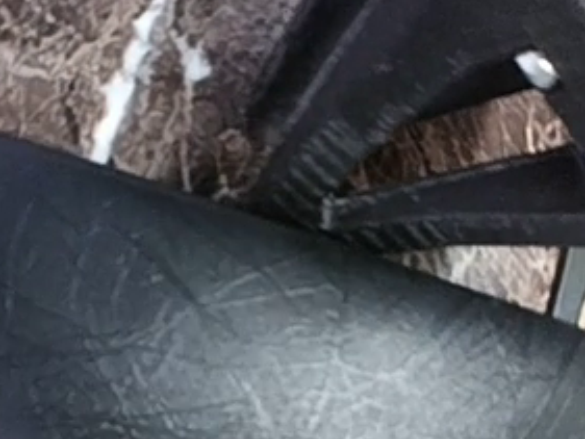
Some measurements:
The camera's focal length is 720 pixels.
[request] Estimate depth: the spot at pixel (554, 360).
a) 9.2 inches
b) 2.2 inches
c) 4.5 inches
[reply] c
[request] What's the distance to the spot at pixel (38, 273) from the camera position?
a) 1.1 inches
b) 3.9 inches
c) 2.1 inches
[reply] b
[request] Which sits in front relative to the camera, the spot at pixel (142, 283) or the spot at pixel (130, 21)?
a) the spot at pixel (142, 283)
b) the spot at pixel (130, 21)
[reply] a
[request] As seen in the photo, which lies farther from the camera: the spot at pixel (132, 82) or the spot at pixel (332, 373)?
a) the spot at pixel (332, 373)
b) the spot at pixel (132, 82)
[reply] b
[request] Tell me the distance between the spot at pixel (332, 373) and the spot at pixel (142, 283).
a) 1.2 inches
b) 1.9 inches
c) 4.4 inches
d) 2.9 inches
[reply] a
